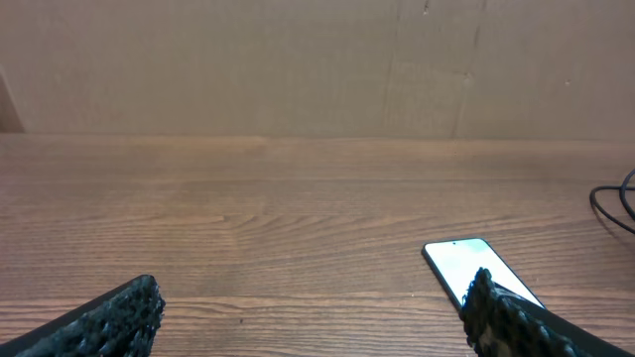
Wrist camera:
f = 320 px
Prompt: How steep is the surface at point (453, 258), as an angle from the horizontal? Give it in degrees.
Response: 2

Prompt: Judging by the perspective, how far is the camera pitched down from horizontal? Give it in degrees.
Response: 30

